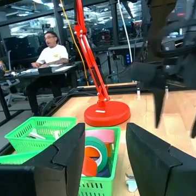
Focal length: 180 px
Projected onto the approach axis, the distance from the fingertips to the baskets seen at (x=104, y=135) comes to 8.6 inches.
